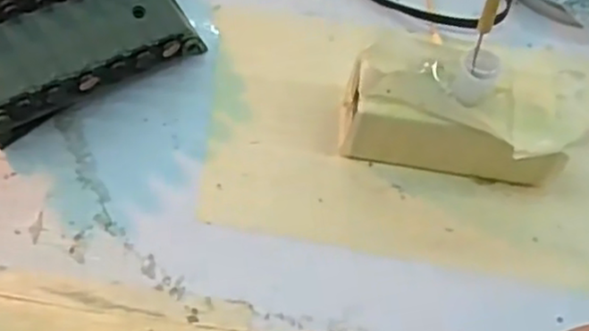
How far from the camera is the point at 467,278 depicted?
0.863 feet

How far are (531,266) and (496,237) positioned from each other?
0.60 inches

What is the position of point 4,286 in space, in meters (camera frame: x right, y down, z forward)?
(-0.101, 0.042, 0.238)

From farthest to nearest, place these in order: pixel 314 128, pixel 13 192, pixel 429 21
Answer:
1. pixel 429 21
2. pixel 314 128
3. pixel 13 192

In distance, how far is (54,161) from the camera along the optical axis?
267mm

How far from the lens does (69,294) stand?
241mm

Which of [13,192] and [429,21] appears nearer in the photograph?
[13,192]

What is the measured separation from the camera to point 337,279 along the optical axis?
0.26 meters

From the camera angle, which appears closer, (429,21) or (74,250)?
(74,250)

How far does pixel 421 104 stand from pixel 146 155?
10.6 centimetres

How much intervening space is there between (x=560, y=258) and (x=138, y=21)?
0.18 m

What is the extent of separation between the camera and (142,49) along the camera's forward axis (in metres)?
0.27

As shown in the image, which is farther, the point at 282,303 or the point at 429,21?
the point at 429,21

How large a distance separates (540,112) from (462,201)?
0.144 ft

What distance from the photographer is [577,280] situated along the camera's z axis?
0.27 meters

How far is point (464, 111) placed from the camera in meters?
0.26

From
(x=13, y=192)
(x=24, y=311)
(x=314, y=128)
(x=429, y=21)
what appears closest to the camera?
(x=24, y=311)

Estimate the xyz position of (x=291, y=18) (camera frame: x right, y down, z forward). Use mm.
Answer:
(-1, -67, 319)

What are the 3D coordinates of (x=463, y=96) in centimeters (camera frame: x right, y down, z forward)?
(6.0, -2.5, 25.8)

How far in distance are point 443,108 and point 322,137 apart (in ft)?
0.17

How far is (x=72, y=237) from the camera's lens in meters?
0.25

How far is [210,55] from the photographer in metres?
0.30
